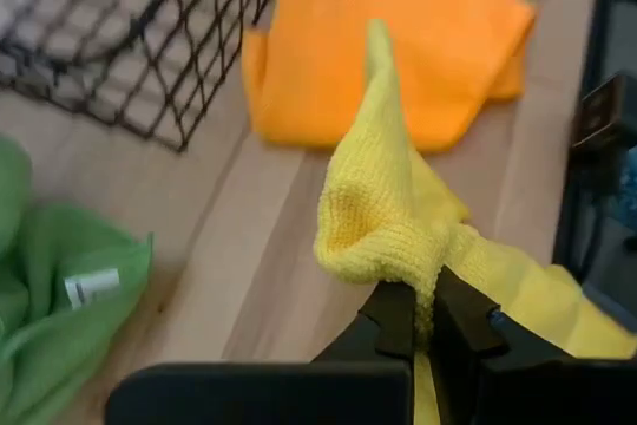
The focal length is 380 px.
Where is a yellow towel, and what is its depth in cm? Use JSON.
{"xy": [393, 234], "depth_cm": 9.3}
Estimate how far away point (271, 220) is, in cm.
25.5
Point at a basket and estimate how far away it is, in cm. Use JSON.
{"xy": [126, 60], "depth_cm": 27.3}
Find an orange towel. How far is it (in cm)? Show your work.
Location: (459, 39)
Endpoints: (243, 75), (523, 75)
Apparent size = 523 − 243 = 280 px
True size ≈ 20.9 cm
Depth = focal length × true size / apparent size = 380 × 20.9 / 280 = 28.4 cm
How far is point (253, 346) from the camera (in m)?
0.233
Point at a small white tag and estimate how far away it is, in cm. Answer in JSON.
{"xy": [86, 287], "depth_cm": 19.5}
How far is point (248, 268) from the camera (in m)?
0.245
